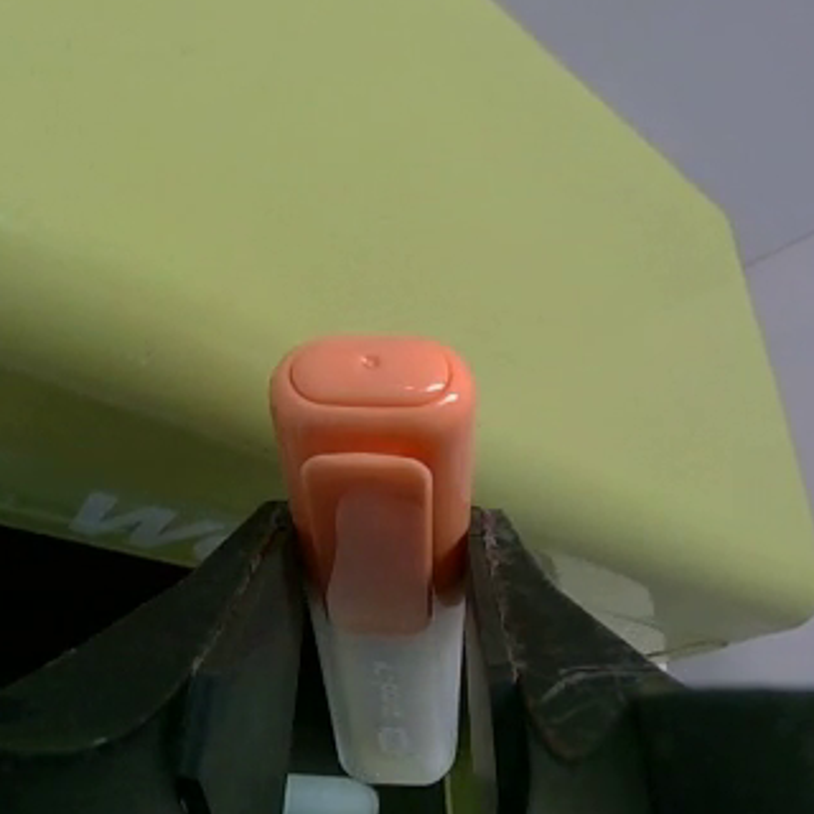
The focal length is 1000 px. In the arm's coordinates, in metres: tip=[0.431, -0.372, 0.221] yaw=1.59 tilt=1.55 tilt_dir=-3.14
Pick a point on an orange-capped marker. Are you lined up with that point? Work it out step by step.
Orange-capped marker: pixel (370, 408)
Going straight down, the gripper lands at: (385, 529)
Error right in the image ≈ -0.029 m
Error up in the image ≈ -0.008 m, after correcting for the viewing angle (in raw pixels, the point is above the landing spot)
Image right, in the arm's axes = (cos(yaw), sin(yaw)) = (cos(1.59), sin(1.59)) = (-0.019, 1.000)
Image up, in the arm's axes = (-sin(yaw), cos(yaw)) = (-1.000, -0.019)
Move = error right × image right + error up × image up = -0.029 × (-0.019, 1.000) + (-0.008) × (-1.000, -0.019) = (0.009, -0.029) m
Goal = tip + move = (0.431, -0.372) + (0.009, -0.029) = (0.440, -0.401) m
Length of the move = √(0.009² + (-0.029)²) = 0.030 m
Lined up (within 0.02 m)? 0.030 ≥ 0.02, so no
